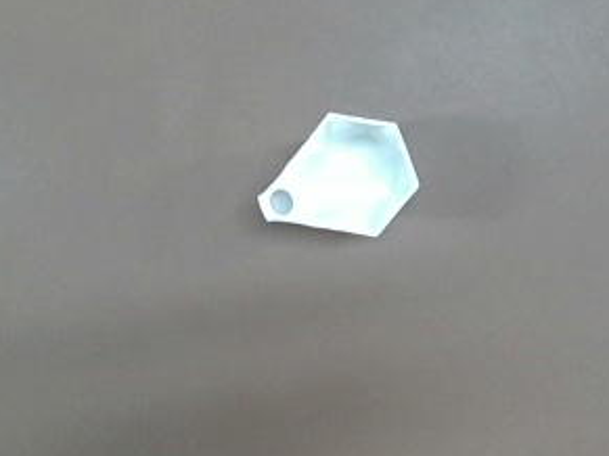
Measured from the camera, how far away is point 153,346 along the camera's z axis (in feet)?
2.191

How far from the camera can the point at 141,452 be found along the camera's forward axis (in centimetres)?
67.8

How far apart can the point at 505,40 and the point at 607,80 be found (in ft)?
0.277

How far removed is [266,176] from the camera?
0.644 metres

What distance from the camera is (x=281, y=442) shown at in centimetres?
66.3

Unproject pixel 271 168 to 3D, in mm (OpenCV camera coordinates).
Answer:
(-25, -47, 643)

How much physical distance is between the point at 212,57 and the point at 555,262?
1.022 feet

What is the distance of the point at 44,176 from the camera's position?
66.5 cm

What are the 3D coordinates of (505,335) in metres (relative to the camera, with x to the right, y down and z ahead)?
(0.160, 0.086, 0.631)

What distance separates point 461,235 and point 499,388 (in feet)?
0.418

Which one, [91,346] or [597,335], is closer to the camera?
[597,335]

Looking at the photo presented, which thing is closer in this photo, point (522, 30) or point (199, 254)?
point (522, 30)

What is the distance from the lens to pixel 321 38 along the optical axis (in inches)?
24.71

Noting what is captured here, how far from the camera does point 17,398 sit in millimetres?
686

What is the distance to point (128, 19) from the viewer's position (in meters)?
0.645

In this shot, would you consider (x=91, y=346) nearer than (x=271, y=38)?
No

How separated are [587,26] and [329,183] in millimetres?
230

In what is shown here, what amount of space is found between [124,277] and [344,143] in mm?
208

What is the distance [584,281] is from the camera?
0.619 m

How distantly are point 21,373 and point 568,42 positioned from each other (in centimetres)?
50.9

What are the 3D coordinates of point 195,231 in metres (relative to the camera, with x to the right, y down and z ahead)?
(-0.085, 0.003, 0.655)
